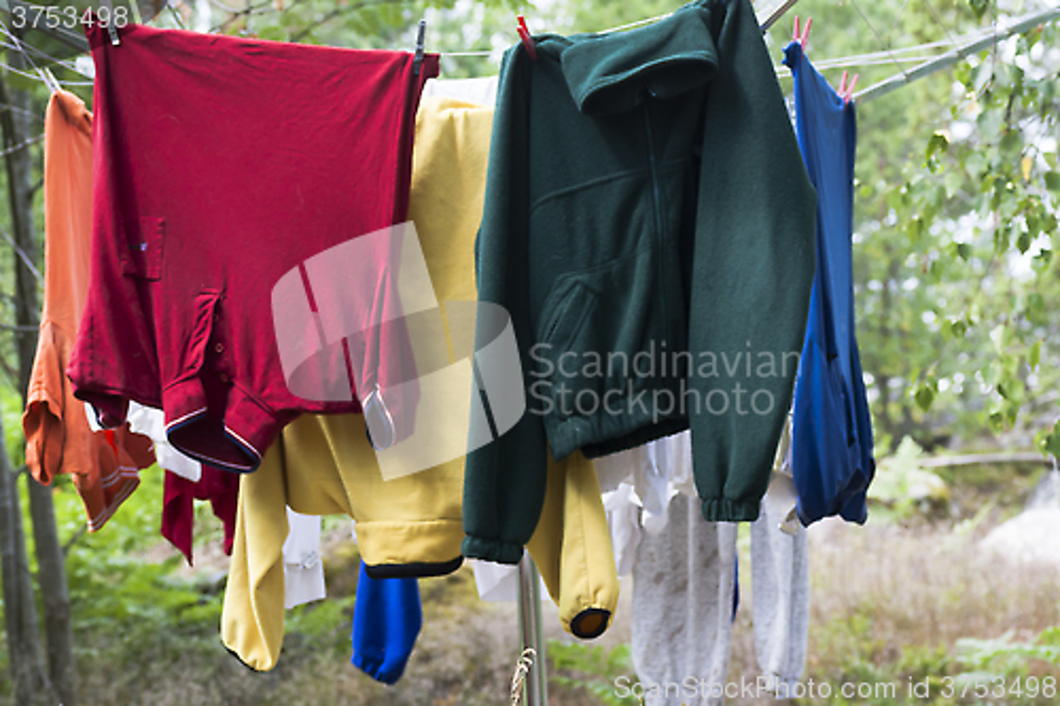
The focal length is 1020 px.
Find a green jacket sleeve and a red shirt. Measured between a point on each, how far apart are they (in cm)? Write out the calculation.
Green jacket sleeve: pixel (505, 287), depth ≈ 125.8 cm
Red shirt: pixel (225, 217), depth ≈ 131.5 cm
Difference across the image ≈ 37.5 cm
Depth difference = 131.5 - 125.8 = 5.7 cm
Total distance = √(difference across the image² + depth difference²) = √(37.5² + 5.7²) = 37.9 cm
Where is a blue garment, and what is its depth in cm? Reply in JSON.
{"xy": [832, 319], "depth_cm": 133.6}
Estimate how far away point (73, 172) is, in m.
1.48
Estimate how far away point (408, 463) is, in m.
1.34
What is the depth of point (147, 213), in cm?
131.6
